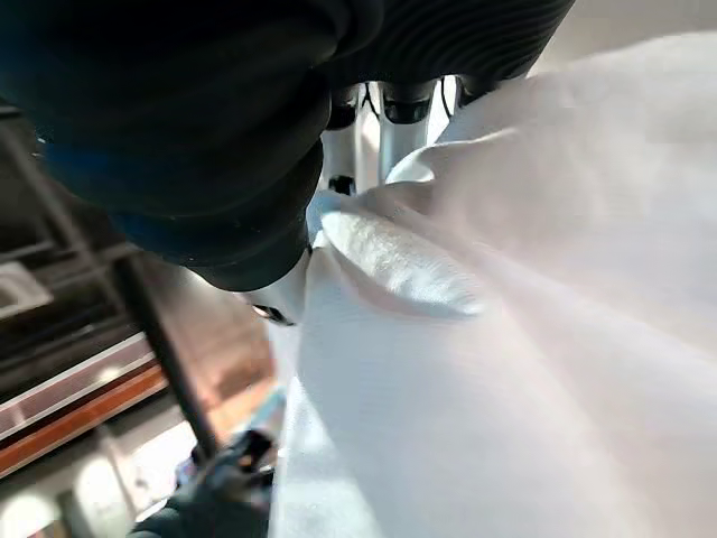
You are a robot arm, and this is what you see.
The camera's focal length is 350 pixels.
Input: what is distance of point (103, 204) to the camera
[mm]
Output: Maybe 63 mm.
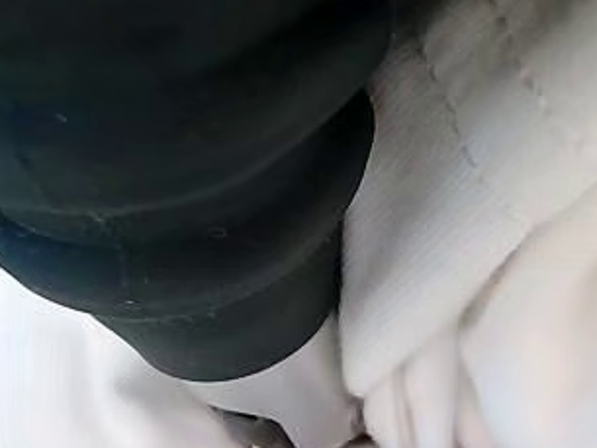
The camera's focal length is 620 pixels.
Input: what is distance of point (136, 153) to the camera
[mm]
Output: Maybe 67 mm.
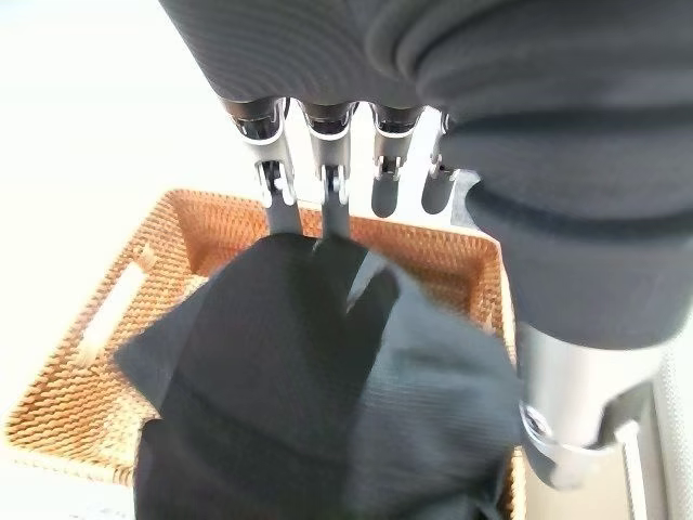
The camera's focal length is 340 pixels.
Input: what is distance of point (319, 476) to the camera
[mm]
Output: Maybe 126 mm.
